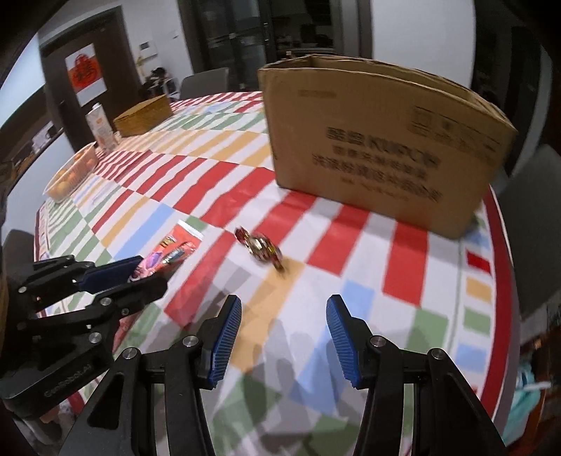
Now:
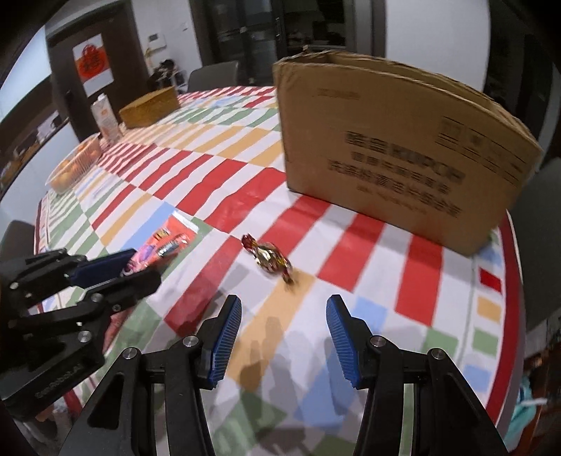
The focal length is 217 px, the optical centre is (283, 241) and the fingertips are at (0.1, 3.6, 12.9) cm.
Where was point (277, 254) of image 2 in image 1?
[268, 244]
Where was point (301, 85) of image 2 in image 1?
[283, 88]
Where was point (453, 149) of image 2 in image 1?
[427, 136]
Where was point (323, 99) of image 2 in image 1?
[304, 100]
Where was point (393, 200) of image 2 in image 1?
[376, 189]
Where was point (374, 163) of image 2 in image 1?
[354, 155]
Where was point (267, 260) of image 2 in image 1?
[259, 249]
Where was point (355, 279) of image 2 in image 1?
[342, 264]
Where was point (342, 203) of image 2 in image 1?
[328, 196]
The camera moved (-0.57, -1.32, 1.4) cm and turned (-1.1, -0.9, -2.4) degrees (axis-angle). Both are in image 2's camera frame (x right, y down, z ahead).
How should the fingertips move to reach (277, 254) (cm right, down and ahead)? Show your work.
Same point in image 1: (268, 244)
Lens distortion: small
Without the rotation = (268, 244) rotated by (1.1, 0.9, 2.4) degrees = (271, 239)
Parallax in y = 239 - 254 = -15 px
Pixels from centre = 239 - 241 = -2 px
Depth = (focal length * move down - pixels from centre * move ahead) / parallax = (217 * (-1.32) - (-2) * 1.4) / (-15) = (-286.44 - (-2.8)) / (-15) = -283.64 / (-15) = 18.9 cm
Right of the camera = (x - centre x) * depth / focal length = (277 - 283) * 18.9 / 217 = -0.5 cm
Down from the camera = (y - centre y) * depth / focal length = (254 - 241) * 18.9 / 217 = 1.1 cm
From the fingertips = (right, down, depth) - fingertips = (-0.5, 1.1, 18.9) - (0.1, 3.6, 12.9) = (-0.6, -2.5, 6.0) cm
Would the fingertips close on that exact spot? no
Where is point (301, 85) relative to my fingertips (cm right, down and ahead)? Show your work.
Same point in image 1: (283, 88)
Lens distortion: too large to triangulate
Estimated depth: about 13.9 cm
Right of the camera: about 1.4 cm
Down from the camera: about -12.4 cm
From the fingertips = (right, down, depth) - fingertips = (1.4, -12.4, 13.9) - (0.1, 3.6, 12.9) = (1.3, -16.0, 1.0) cm
Would the fingertips close on that exact spot? no
